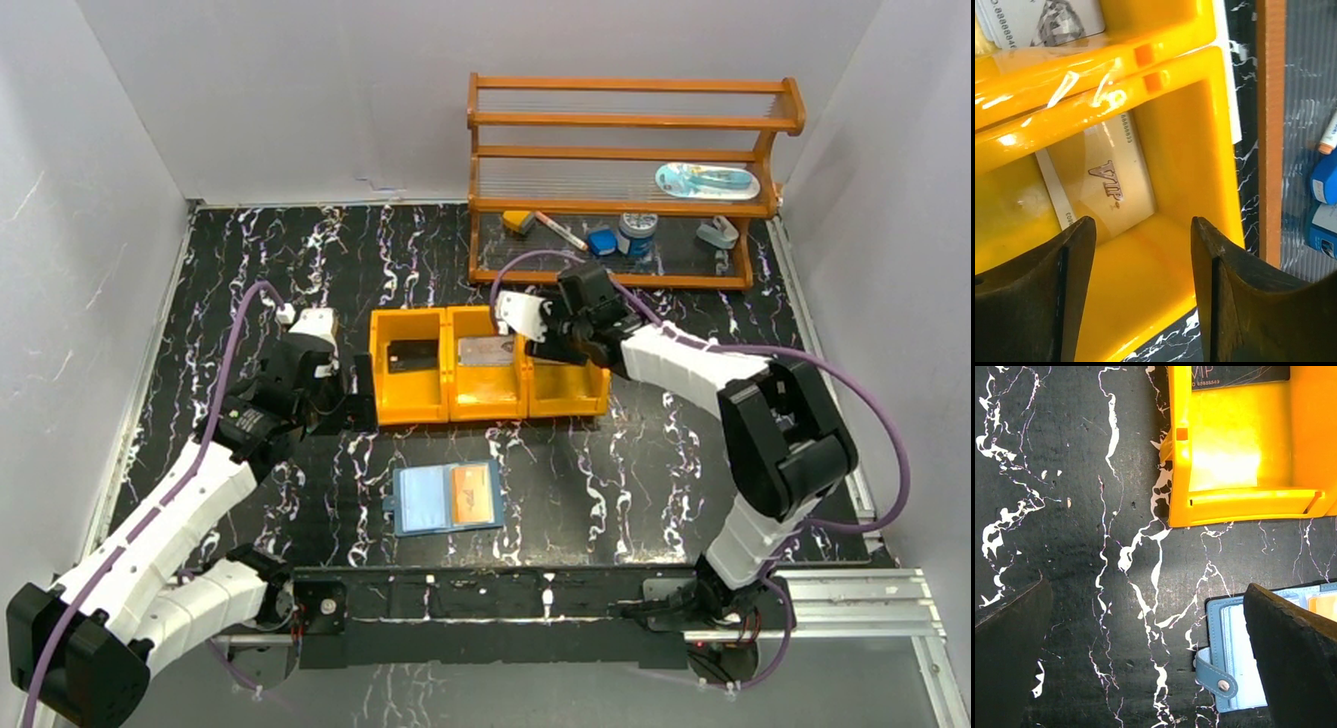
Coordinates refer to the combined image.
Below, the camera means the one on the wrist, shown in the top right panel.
Query: What's the horizontal offset of the silvery card @ (1040, 19) from the tool tip in this view?
a: right: 4.6 centimetres b: left: 4.6 centimetres
Result: b
Query: Report the depth value at the pale card marked VIP @ (1105, 176).
a: 19.7 centimetres b: 29.6 centimetres
Result: a
Query: the small blue block @ (1334, 174) less than 50 centimetres from the end effector fingertips
a: No b: Yes
Result: b
Query: How far away from the viewer does the silvery card @ (1040, 19) sit?
a: 6.2 centimetres b: 9.7 centimetres c: 15.3 centimetres d: 3.9 centimetres
Result: c
